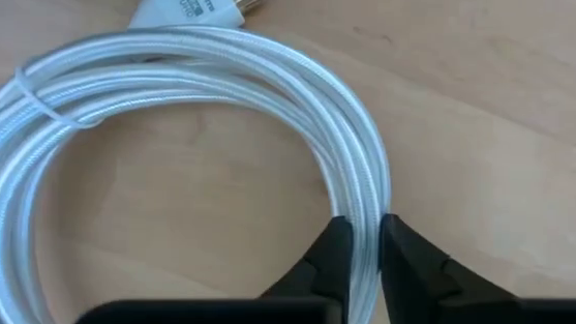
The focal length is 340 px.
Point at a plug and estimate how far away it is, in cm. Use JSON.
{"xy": [181, 3], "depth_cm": 10.0}
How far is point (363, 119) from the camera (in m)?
0.105
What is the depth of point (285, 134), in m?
0.118
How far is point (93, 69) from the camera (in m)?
0.097
